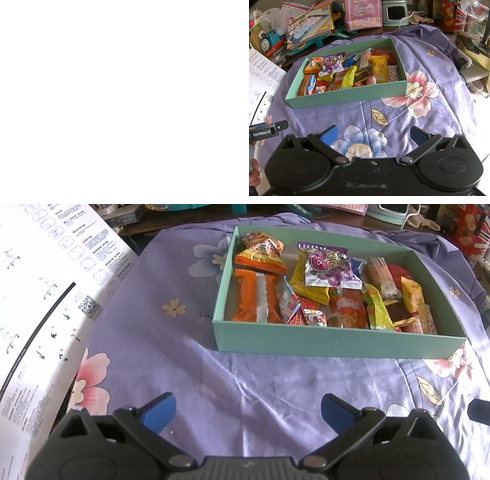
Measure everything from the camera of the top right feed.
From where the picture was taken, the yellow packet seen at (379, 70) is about 32.1 cm away.
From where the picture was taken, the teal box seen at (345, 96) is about 28.5 cm away.
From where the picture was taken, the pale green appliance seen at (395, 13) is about 49.8 cm away.
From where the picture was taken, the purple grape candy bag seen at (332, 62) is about 35.4 cm away.
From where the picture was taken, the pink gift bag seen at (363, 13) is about 46.3 cm away.
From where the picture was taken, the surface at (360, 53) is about 40.2 cm away.
